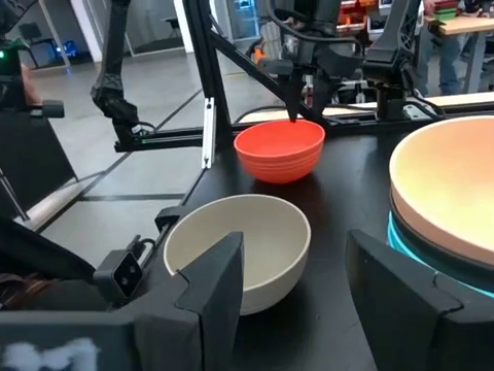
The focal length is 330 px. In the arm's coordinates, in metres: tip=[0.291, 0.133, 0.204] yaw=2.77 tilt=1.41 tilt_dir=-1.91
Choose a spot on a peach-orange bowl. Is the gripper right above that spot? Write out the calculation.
Peach-orange bowl: pixel (492, 196)
Spot straight below the gripper: below the image
Gap right in the image ≈ 0.149 m
Gap up in the image ≈ 0.125 m
Image right, in the arm's axes = (cos(yaw), sin(yaw)) = (cos(2.77), sin(2.77)) = (-0.932, 0.363)
Image up, in the arm's axes = (-sin(yaw), cos(yaw)) = (-0.363, -0.932)
Move = gap right × image right + gap up × image up = 0.149 × (-0.932, 0.363) + 0.125 × (-0.363, -0.932) = (-0.184, -0.062) m
Target = tip + move = (0.291, 0.133) + (-0.184, -0.062) = (0.107, 0.071) m
Distance to move = √((-0.184)² + (-0.062)²) = 0.194 m
Lined up (within 0.02 m)? 0.194 ≥ 0.02, so no
